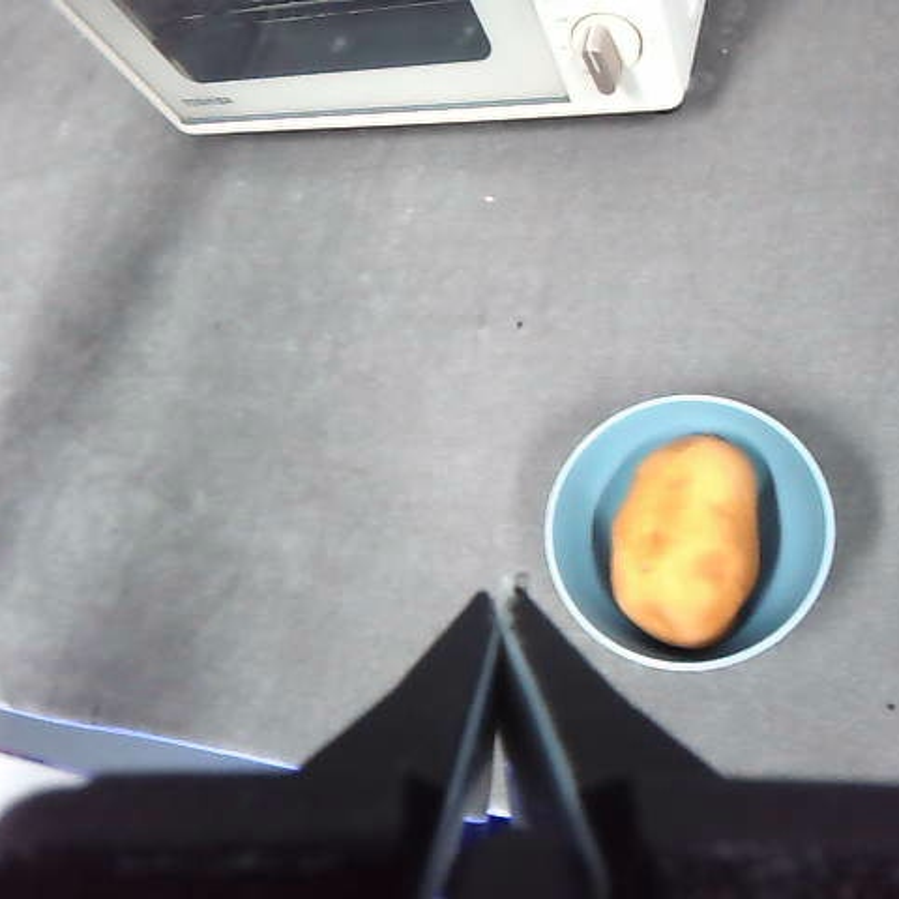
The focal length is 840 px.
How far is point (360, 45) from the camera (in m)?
0.494
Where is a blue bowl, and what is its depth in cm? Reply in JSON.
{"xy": [594, 478], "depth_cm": 40.0}
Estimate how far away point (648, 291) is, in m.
0.467
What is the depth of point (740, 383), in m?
0.432
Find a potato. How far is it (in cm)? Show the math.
Location: (686, 525)
Endpoints: (685, 439), (685, 645)
Apparent span = 645 - 439 = 206 px
Physical span: about 9.1 cm
Depth = focal length * physical span / apparent span = 840 * 9.1 / 206 = 37.1 cm
